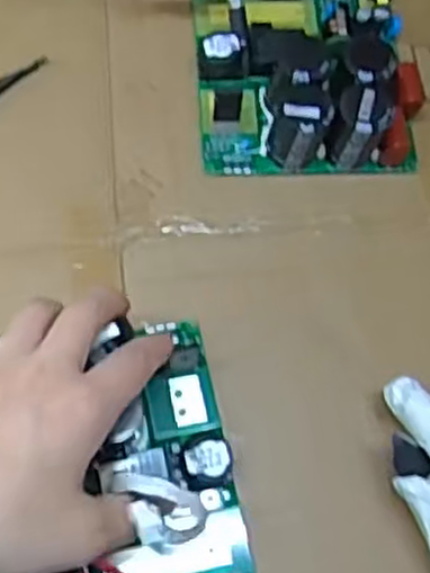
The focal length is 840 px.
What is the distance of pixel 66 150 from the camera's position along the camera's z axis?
47.3 centimetres

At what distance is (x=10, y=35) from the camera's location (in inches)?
19.55

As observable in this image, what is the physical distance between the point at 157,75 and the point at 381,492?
25.8 centimetres

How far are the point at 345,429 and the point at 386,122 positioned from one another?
158 mm

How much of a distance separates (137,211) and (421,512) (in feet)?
0.667

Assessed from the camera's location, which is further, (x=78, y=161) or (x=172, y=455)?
(x=78, y=161)

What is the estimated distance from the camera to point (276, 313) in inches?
18.06

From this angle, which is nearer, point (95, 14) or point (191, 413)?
point (191, 413)

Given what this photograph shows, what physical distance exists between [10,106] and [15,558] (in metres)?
0.278

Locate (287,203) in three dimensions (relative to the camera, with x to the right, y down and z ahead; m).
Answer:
(0.040, -0.047, 0.472)

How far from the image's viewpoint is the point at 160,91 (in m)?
0.488

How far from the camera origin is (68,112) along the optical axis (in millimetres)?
481

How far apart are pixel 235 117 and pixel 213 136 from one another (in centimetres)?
1.9

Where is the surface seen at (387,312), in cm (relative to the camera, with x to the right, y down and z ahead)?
(9.2, 1.3, 46.6)

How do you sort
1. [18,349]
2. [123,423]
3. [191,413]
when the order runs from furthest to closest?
[191,413], [123,423], [18,349]

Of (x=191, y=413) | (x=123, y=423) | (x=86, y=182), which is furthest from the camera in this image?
(x=86, y=182)

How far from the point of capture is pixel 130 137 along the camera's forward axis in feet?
1.567

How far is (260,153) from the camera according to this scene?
0.474m

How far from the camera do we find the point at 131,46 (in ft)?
1.636

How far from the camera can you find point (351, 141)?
446 millimetres

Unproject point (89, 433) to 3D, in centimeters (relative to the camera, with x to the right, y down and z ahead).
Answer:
(-4.7, 5.4, 31.7)

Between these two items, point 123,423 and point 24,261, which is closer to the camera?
point 123,423

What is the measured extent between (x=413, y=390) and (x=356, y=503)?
0.214ft
